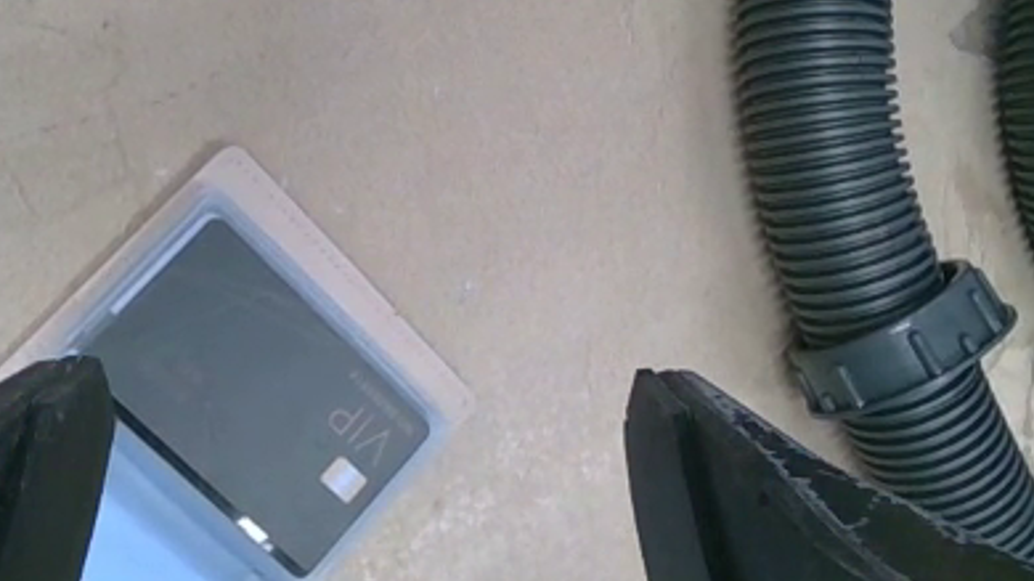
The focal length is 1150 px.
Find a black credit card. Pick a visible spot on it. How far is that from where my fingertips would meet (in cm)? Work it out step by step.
Where the fingertips would meet: pixel (366, 388), depth ≈ 14.8 cm
Black credit card: pixel (255, 399), depth ≈ 30.2 cm
Forward = object depth - fingertip depth = 30.2 - 14.8 = 15.4 cm
Right of the fingertips ≈ -3.7 cm
Down from the fingertips ≈ 2.9 cm
Total distance = √(forward² + right² + down²) = √(15.4² + (-3.7)² + 2.9²) = 16.1 cm
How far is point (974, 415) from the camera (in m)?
0.351
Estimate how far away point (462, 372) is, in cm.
33.8
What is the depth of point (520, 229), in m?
0.347
